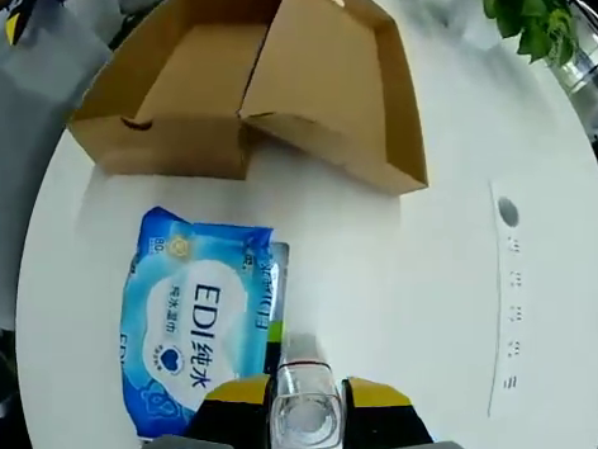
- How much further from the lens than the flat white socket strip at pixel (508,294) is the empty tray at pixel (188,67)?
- It's 4.8 centimetres farther away.
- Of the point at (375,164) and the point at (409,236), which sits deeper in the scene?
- It would be the point at (409,236).
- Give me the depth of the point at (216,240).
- 18.3 centimetres, roughly.
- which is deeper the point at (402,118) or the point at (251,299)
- The point at (402,118) lies farther out.
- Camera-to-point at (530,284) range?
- That's 24.2 centimetres.
